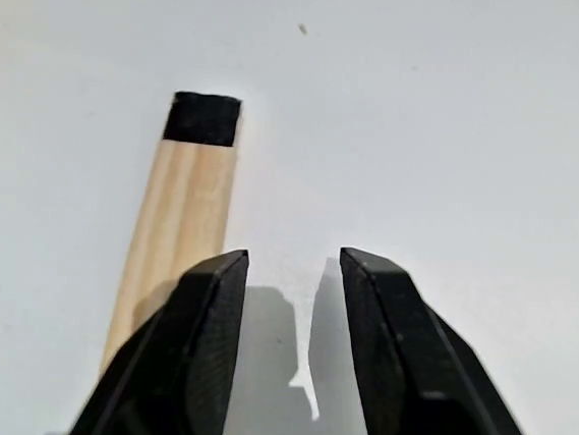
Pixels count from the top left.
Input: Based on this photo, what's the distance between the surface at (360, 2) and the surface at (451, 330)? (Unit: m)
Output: 0.196 m
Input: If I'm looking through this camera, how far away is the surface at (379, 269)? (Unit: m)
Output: 0.073 m
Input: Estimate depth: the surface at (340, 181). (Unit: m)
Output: 0.137 m
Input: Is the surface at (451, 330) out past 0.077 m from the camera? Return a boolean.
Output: False
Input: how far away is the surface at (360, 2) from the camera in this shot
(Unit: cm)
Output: 18.9 cm
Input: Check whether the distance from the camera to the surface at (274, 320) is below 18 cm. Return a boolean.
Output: True
